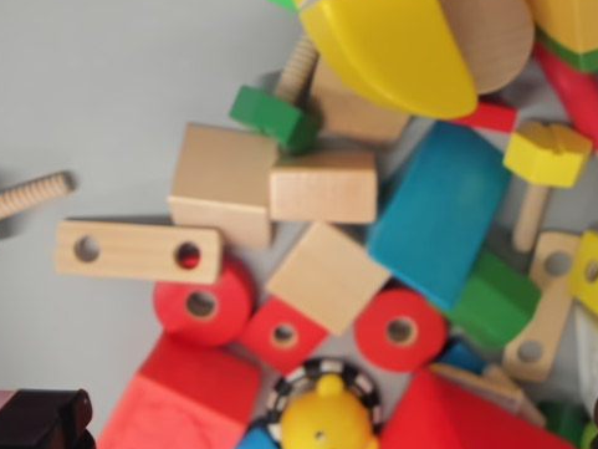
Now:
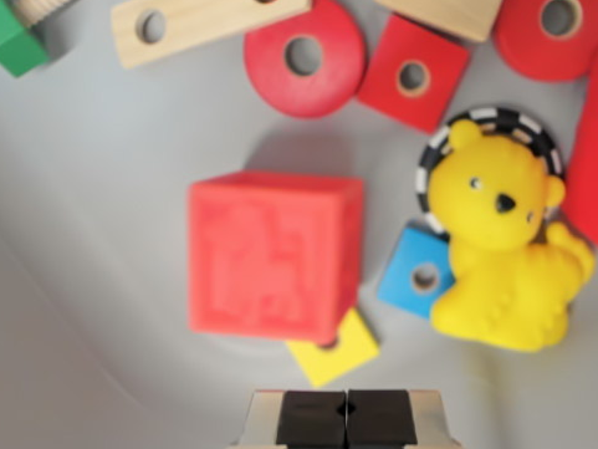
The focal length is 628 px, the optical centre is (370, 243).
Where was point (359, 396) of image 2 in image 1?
on the gripper
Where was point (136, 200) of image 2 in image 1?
[38, 355]
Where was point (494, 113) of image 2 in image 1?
[340, 369]
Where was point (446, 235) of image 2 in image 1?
[279, 445]
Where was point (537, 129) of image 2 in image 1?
[369, 389]
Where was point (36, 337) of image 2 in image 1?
out of view
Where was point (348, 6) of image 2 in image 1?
[250, 267]
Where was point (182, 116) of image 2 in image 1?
[94, 305]
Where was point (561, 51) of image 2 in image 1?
[396, 353]
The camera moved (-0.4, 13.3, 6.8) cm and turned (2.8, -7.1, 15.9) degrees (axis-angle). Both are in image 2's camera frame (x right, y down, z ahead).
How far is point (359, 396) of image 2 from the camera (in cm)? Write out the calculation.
Same point in image 1: it moves with the camera, so can't triangulate
Depth: about 11.0 cm
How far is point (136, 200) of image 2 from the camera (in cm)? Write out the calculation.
Same point in image 1: (38, 355)
Lens distortion: small
Corrected for the turn = (38, 355) rotated by (-2.8, 7.1, -15.9) degrees = (172, 453)
Parallax in y = 453 - 200 = 253 px
Pixels from centre = 453 - 243 = 210 px
Depth = (focal length * move down - pixels from centre * move ahead) / parallax = (628 * 13.3 - 210 * 6.8) / 253 = (8352.4 - 1428) / 253 = 6924.4 / 253 = 27.4 cm
